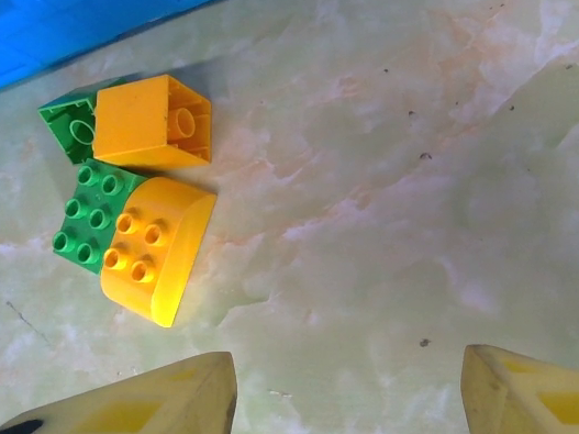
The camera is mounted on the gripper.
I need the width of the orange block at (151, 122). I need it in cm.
Around 5 centimeters across.
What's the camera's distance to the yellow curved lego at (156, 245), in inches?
Estimated at 7 inches.
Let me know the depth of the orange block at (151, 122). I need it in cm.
The orange block at (151, 122) sits about 18 centimeters away.
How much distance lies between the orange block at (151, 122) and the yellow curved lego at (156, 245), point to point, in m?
roughly 0.05 meters
